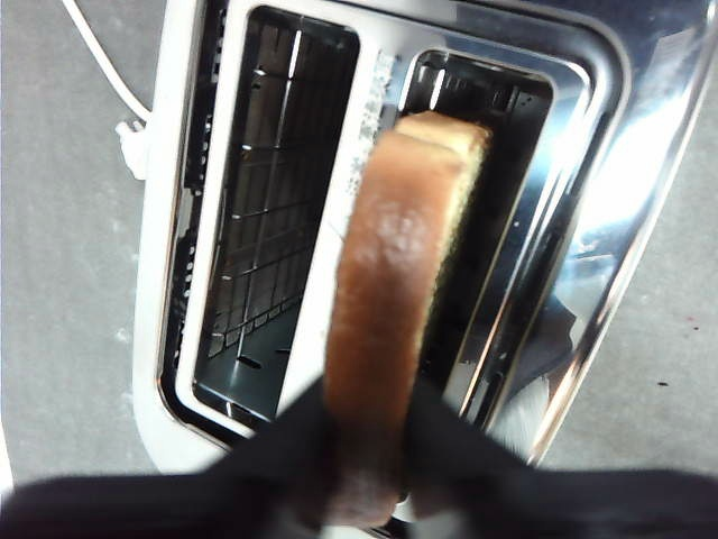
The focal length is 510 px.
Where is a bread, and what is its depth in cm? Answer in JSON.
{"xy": [422, 167], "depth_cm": 8.3}
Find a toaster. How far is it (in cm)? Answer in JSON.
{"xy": [277, 92], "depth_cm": 17.6}
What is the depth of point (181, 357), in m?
0.196
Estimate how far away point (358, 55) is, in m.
0.143
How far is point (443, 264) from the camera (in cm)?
13.5
